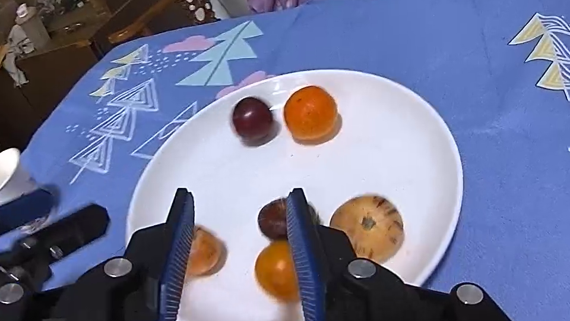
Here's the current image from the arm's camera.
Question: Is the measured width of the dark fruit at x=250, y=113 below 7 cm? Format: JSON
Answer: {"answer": true}

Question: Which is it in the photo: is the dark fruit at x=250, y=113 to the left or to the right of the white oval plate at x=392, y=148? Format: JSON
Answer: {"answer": "left"}

